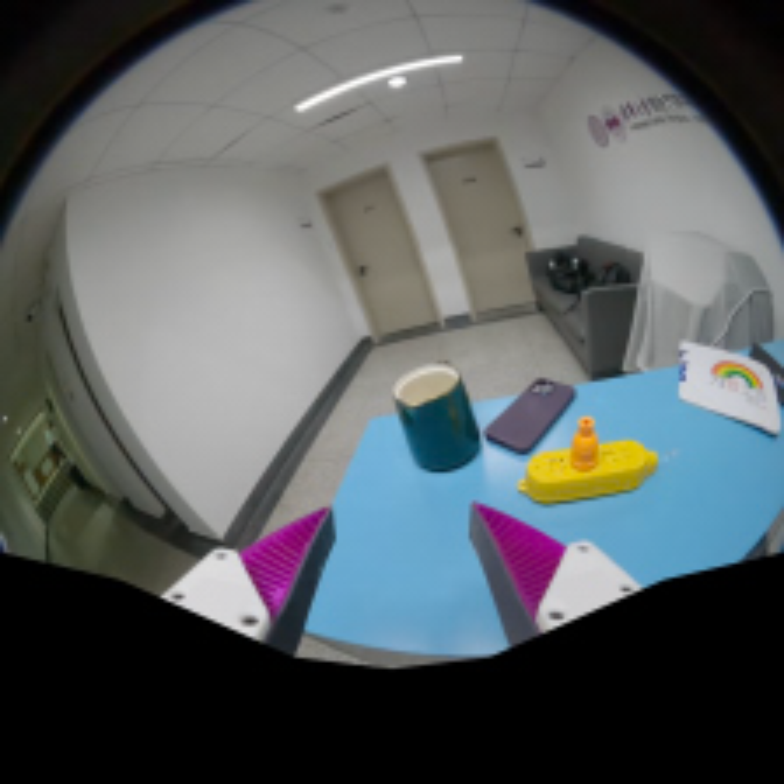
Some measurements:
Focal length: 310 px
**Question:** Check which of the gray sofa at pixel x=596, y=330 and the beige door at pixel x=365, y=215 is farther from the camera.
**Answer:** beige door

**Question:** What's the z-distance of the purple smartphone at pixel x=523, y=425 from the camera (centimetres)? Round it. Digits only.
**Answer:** 40

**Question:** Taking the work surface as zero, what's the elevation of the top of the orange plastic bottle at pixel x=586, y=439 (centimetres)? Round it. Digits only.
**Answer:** 8

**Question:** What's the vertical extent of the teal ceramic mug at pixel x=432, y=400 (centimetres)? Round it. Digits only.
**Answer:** 11

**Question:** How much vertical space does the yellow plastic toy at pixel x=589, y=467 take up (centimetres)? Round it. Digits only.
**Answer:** 7

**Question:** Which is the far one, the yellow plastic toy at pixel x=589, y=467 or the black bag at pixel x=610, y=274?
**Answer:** black bag

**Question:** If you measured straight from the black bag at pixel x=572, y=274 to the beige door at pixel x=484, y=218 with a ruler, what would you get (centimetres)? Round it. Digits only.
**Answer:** 127

